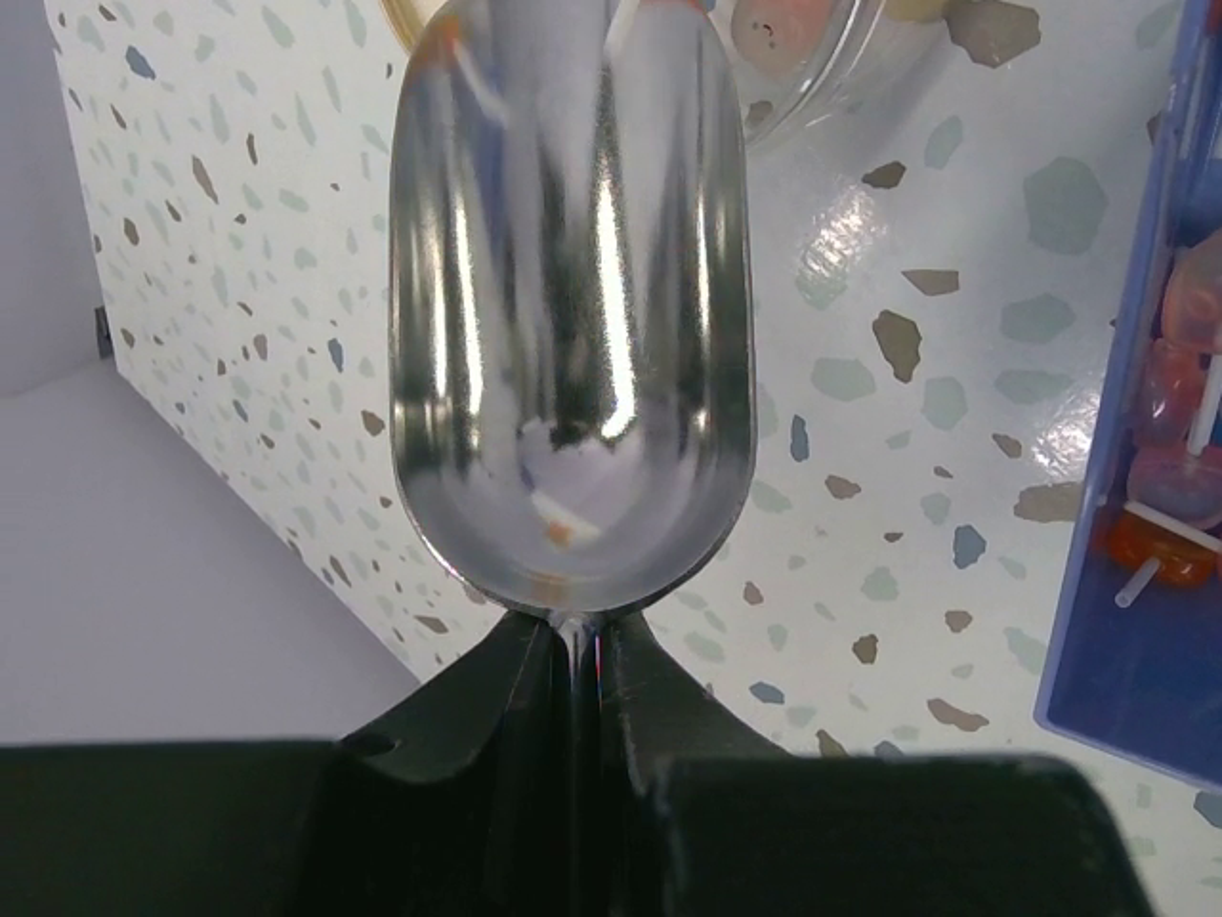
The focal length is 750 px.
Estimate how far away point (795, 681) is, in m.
0.29
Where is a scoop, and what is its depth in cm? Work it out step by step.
Position in the image: (575, 373)
Edges: (392, 434), (755, 434)
Size in pixels = 755 - 392 = 363 px
Physical size: about 5.7 cm
Depth = focal length * physical size / size in pixels = 750 * 5.7 / 363 = 11.8 cm
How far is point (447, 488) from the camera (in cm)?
11.6
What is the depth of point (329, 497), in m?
0.46
